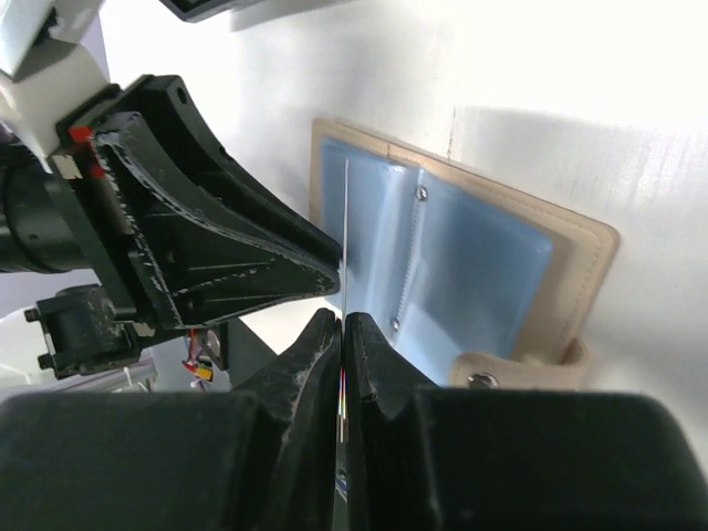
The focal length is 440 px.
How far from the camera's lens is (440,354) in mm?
198

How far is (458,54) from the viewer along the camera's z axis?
16.4cm

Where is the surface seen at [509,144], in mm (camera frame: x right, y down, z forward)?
(57, -43, 156)

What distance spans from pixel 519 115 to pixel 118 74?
0.56 meters

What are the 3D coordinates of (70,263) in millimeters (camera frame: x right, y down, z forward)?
(-129, 1, 197)

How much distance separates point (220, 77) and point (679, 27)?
29.0 centimetres

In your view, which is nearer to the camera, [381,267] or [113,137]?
[113,137]

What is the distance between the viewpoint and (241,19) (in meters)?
0.28

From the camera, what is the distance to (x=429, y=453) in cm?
3.0

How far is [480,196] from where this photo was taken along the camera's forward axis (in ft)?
0.55

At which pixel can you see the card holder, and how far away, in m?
[476,254], 0.171 m

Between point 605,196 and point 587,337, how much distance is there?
0.05m

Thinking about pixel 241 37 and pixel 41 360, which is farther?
pixel 41 360

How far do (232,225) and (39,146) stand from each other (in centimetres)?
7.5

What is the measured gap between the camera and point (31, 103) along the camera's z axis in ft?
0.50

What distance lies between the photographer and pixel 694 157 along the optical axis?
115 millimetres

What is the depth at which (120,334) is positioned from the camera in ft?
1.40

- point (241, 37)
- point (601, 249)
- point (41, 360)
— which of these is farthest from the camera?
point (41, 360)
